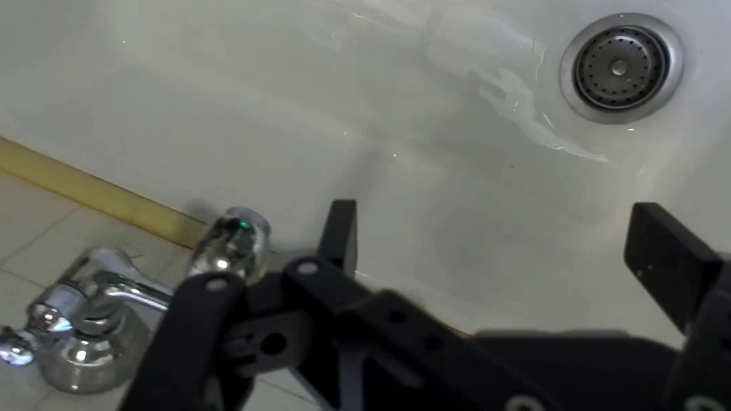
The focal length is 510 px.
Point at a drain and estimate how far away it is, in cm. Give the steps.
Location: (622, 57)
Edge pixels: (561, 68), (681, 68)
Apparent span = 681 - 561 = 120 px
Real span ≈ 11.1 cm
Depth = focal length · real span / apparent span = 510 · 11.1 / 120 = 47.2 cm
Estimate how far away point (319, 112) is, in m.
0.59
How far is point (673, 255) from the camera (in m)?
0.13
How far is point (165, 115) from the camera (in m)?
0.56
